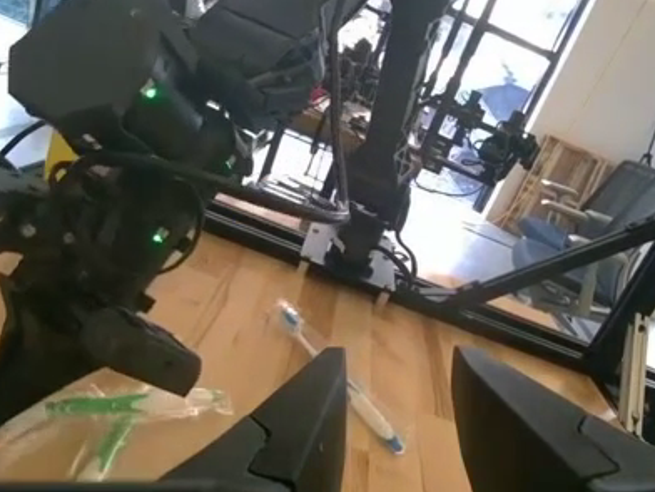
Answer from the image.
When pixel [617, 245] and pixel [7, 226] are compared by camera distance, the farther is pixel [617, 245].
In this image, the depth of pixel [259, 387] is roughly forty-four centimetres.
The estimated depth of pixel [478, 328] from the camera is sixty-nine centimetres.
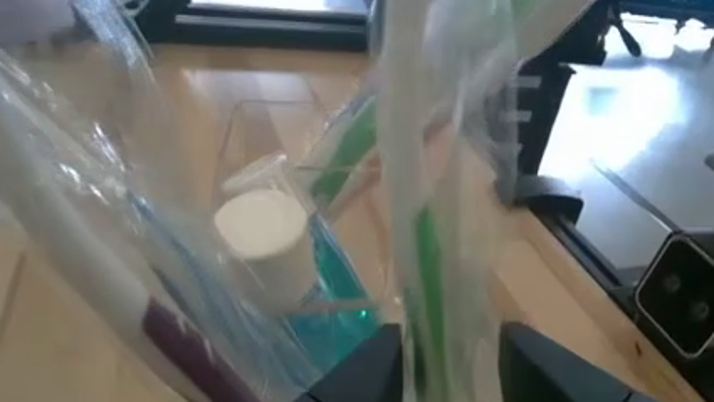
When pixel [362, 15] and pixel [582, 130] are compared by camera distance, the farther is pixel [582, 130].
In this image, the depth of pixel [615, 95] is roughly three hundred twenty-two centimetres.
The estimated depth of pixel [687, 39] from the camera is four hundred twenty-eight centimetres.
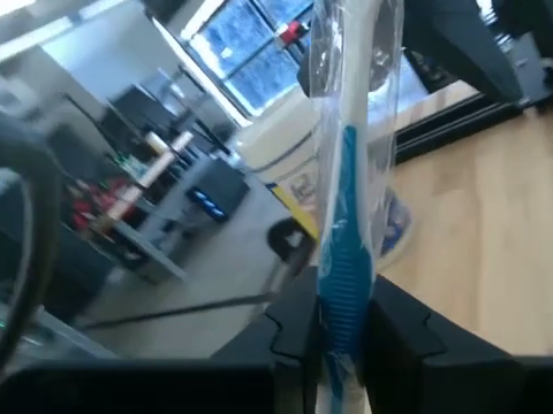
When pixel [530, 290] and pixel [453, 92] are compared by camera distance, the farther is pixel [453, 92].
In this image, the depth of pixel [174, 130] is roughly four hundred thirteen centimetres.
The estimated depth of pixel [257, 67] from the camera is five hundred fourteen centimetres.
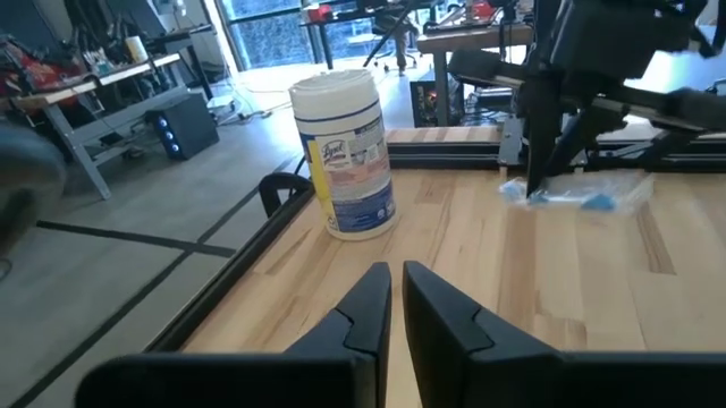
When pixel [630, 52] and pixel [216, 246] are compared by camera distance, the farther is pixel [216, 246].
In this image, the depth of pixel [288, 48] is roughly four hundred ninety-seven centimetres.
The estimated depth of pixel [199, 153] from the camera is three hundred forty-seven centimetres.
